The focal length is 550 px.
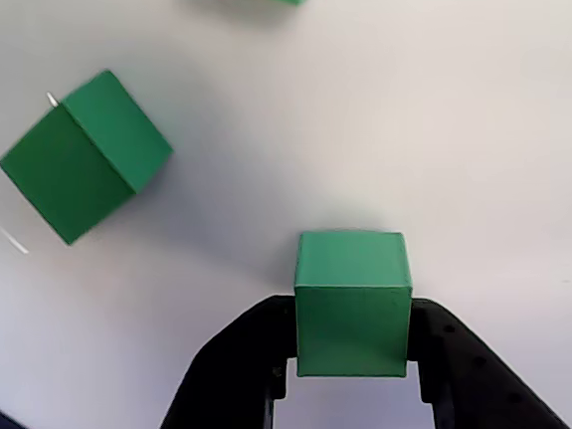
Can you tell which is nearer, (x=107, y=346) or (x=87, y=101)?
(x=87, y=101)

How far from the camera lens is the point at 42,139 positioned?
87 millimetres

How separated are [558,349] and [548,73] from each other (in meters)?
0.068

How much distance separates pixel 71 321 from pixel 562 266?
128 millimetres

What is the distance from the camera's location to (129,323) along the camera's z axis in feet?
0.447

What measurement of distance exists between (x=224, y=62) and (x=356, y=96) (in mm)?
25

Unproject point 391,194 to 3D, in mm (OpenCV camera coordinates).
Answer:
(20, -4, 104)

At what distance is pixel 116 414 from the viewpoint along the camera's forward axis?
0.159 meters

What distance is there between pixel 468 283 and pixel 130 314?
0.083m

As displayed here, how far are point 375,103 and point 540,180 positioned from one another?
3.6 centimetres

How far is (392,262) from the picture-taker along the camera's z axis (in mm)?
97

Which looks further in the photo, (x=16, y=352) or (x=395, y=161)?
(x=16, y=352)

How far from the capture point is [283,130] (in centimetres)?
10.2

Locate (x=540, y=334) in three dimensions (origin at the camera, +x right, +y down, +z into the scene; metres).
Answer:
(0.059, 0.029, 0.113)

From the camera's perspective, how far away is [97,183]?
9.1 cm

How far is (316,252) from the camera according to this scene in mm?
102

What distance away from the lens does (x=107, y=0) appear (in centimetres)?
9.4

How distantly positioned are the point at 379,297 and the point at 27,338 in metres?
0.121

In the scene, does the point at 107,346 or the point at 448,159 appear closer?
the point at 448,159

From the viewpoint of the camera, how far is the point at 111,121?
0.094 metres

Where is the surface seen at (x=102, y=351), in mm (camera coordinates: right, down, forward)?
(-54, 40, 145)
